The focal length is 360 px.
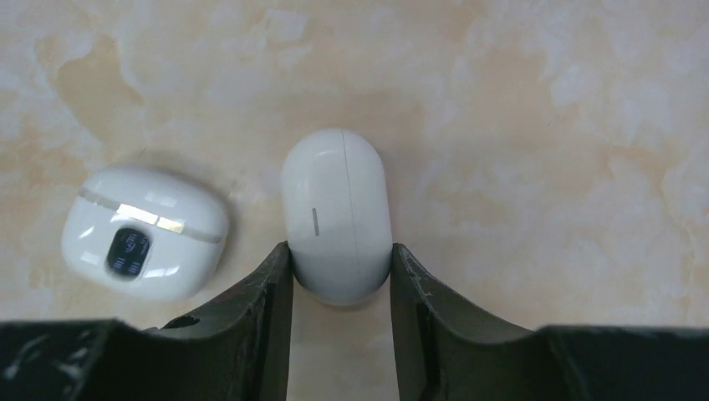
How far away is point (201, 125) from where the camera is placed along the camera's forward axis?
0.147 metres

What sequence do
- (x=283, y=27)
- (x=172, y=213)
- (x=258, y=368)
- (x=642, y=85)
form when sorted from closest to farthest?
(x=258, y=368) → (x=172, y=213) → (x=283, y=27) → (x=642, y=85)

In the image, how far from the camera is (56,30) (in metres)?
0.140

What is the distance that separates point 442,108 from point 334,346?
11.4 centimetres

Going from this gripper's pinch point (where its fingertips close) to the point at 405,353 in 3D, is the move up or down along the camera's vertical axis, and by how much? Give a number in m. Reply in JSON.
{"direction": "down", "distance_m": 0.020}

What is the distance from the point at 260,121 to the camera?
150mm

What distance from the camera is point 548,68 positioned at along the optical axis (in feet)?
0.543

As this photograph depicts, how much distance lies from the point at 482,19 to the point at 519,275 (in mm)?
117

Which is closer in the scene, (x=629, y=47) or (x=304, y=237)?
(x=304, y=237)

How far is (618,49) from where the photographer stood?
17.0 cm

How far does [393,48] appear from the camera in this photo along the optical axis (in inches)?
6.16

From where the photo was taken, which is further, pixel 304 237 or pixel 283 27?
pixel 283 27

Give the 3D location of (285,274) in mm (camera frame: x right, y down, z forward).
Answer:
(-21, 21, 109)

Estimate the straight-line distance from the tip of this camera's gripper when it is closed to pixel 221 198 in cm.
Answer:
5.6

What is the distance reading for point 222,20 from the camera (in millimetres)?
148

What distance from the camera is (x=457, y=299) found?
0.299 ft

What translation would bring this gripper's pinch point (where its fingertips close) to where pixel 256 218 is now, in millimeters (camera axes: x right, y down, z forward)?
(-37, -14, 2)

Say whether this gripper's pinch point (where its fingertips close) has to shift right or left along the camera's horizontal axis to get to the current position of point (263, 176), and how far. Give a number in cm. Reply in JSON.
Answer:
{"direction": "left", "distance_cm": 3.4}

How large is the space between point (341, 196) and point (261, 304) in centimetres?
5.3

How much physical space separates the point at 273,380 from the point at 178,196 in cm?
7.4

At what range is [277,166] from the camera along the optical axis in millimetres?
151

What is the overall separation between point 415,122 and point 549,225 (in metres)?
0.079

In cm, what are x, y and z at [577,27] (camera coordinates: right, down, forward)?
(10.4, -8.2, 16.7)

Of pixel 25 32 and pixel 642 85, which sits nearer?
pixel 25 32

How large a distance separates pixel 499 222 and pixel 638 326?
0.089 meters

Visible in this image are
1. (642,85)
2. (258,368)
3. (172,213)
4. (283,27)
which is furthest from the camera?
(642,85)

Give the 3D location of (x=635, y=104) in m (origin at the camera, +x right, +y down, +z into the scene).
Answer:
(0.135, -0.047, 0.171)
